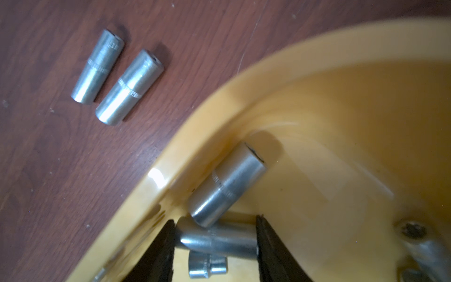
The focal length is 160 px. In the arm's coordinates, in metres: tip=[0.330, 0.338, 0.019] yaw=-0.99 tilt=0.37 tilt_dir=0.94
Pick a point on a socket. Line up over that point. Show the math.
Socket: pixel (220, 240)
Spot straight below the gripper: (220, 229)
Offset right in the picture ~ 0.001 m
Offset up in the picture ~ -0.001 m
Picture right, in the arm's axes = (cos(yaw), sin(yaw)) = (cos(-0.99), sin(-0.99)) = (0.549, -0.836)
Picture up, in the arm's axes = (-sin(yaw), cos(yaw)) = (0.836, 0.549)
Move = offset right * picture right + offset up * picture up = 0.001 * (0.549, -0.836) + (-0.001) * (0.836, 0.549) = (0.000, -0.001) m
Goal = tip + move = (0.330, 0.338) + (0.000, -0.001) = (0.330, 0.337) m
Length of the move = sqrt(0.000**2 + (-0.001)**2) = 0.001 m
Already lined up (within 0.02 m)? 0.001 < 0.02, so yes
